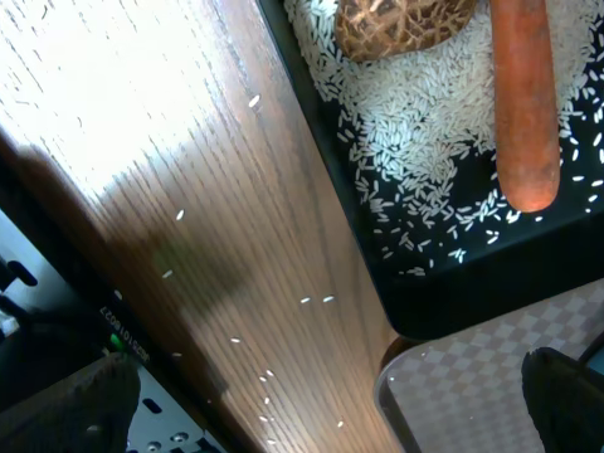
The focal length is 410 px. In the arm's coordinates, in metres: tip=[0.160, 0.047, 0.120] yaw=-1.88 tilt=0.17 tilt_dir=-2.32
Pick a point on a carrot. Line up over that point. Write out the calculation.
Carrot: at (527, 155)
Going straight down, the gripper lands at: (290, 163)
Error right in the picture ≈ 0.109 m
Error up in the picture ≈ 0.012 m
Picture right, in the arm's axes = (cos(yaw), sin(yaw)) = (cos(-1.88), sin(-1.88)) = (-0.304, -0.953)
Picture up, in the arm's axes = (-sin(yaw), cos(yaw)) = (0.953, -0.304)
Move = error right · picture right + error up · picture up = 0.109 · (-0.304, -0.953) + 0.012 · (0.953, -0.304) = (-0.022, -0.108) m
Target = tip + move = (0.160, 0.047) + (-0.022, -0.108) = (0.138, -0.061) m
Distance to move = √((-0.022)² + (-0.108)²) = 0.110 m
Lined up before moving (within 0.02 m)? 0.110 ≥ 0.02, so no
